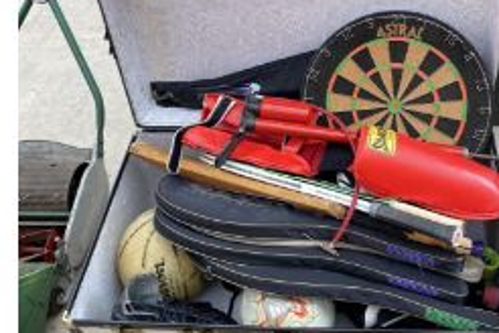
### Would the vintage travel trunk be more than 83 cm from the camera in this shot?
yep

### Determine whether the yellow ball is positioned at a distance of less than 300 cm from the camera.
yep

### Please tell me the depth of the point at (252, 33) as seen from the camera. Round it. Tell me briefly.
It's 156 cm away.

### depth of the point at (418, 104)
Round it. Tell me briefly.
Depth: 150 cm.

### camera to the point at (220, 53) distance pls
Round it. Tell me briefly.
That's 160 cm.

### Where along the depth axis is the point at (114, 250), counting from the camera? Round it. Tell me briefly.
It's roughly 149 cm from the lens.

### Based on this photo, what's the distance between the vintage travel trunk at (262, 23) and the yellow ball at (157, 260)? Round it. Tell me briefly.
Around 56 cm.

